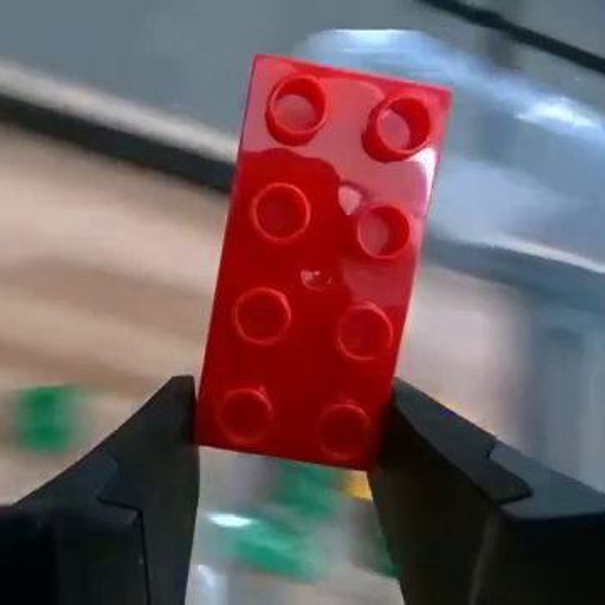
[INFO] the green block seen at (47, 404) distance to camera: 289 mm
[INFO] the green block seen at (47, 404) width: 32 mm
